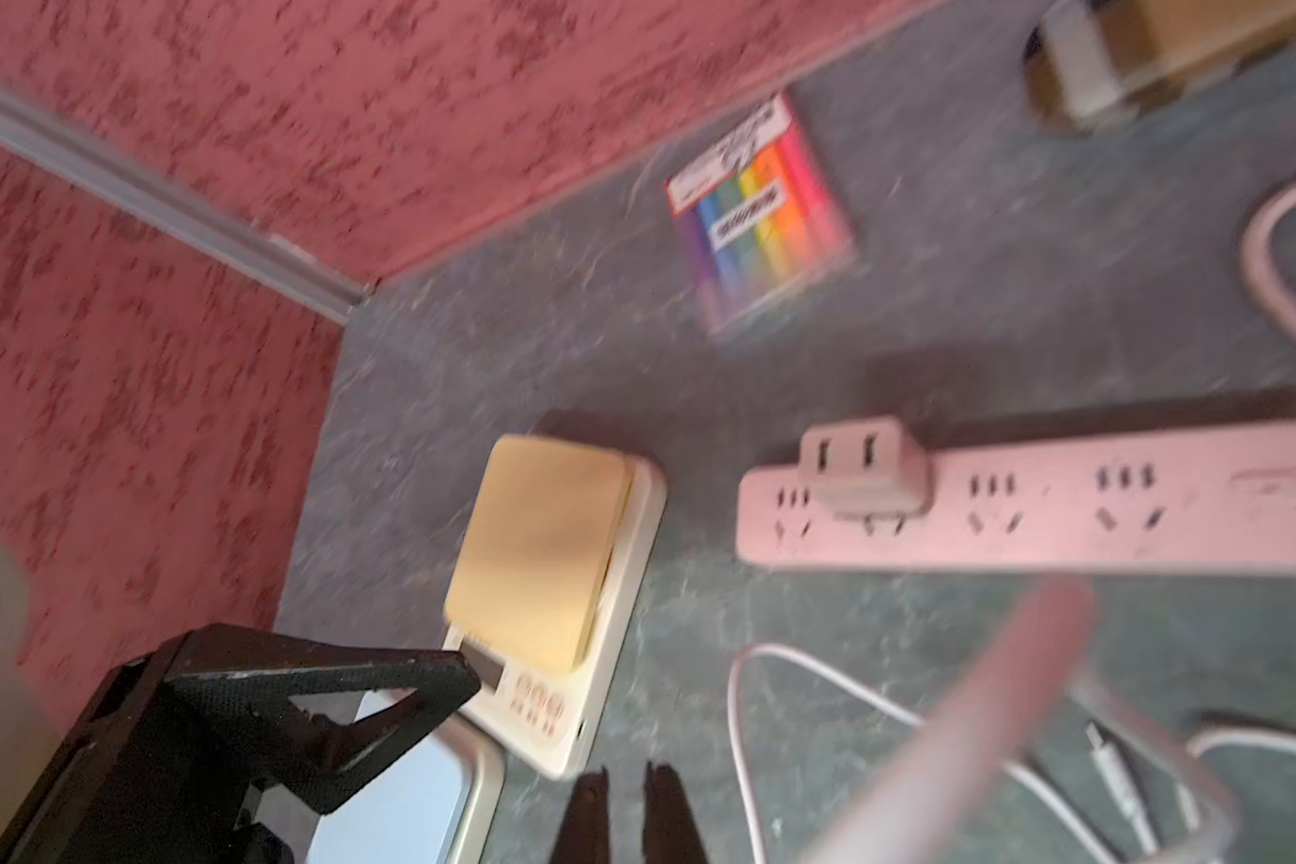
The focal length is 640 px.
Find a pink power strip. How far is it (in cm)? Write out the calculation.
Location: (1290, 497)
Endpoints: (1101, 437), (1101, 572)
Apparent span = 572 − 437 = 135 px
Real span ≈ 4.7 cm
Distance = focal length × real span ÷ apparent span = 640 × 4.7 ÷ 135 = 22.3 cm
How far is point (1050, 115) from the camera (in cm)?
29.7
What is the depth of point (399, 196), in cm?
63.0
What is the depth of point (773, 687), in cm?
31.7
